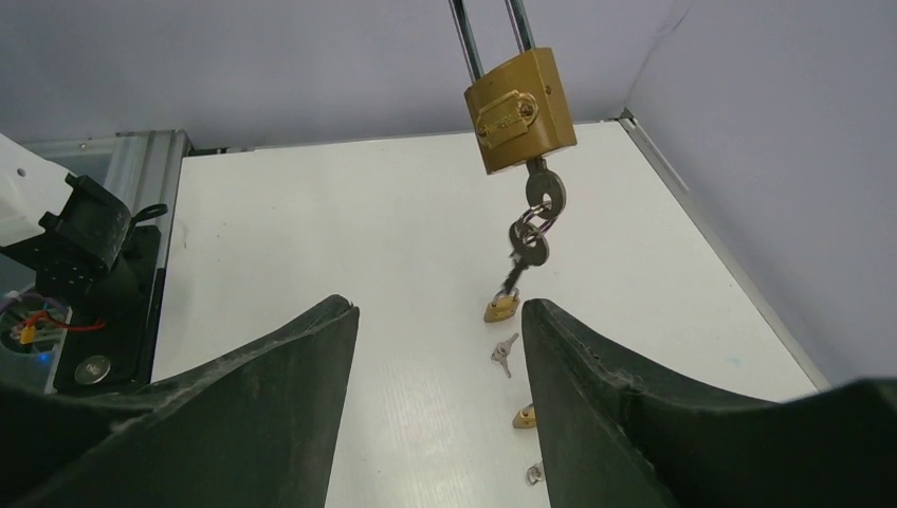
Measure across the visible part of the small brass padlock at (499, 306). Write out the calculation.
Physical span ≈ 3.9 cm
Edges: (485, 310), (518, 302)
Apparent span = √((518 − 485)² + (310 − 302)²) = 34 px
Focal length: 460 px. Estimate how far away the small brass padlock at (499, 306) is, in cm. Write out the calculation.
Distance from the camera = focal length × physical span / apparent span = 460 × 3.9 / 34 = 52.8 cm
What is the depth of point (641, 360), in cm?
9.3
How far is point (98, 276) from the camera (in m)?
0.417
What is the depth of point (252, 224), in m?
0.581
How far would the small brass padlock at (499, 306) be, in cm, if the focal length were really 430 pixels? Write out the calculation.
Distance from the camera = focal length × physical span / apparent span = 430 × 3.9 / 34 = 49.3 cm
